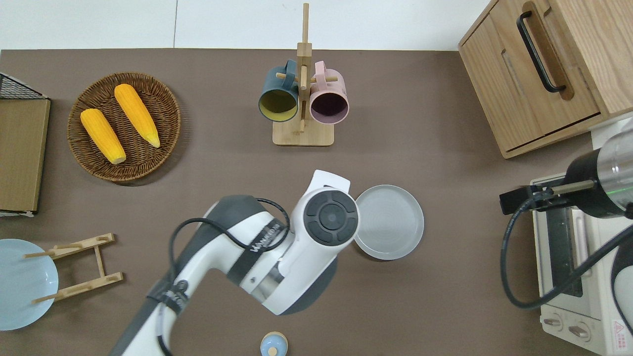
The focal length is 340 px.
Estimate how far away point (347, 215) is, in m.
0.411
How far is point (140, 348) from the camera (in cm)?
34.3
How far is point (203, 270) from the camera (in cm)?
40.9
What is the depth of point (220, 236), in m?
0.417
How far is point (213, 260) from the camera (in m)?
0.420
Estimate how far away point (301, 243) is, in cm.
40.4
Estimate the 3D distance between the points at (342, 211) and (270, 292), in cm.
13.4
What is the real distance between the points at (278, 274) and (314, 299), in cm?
6.0
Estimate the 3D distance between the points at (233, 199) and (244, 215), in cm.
2.7
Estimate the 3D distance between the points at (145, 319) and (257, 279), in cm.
12.6
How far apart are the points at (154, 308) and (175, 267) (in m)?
0.047
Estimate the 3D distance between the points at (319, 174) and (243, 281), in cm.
21.8
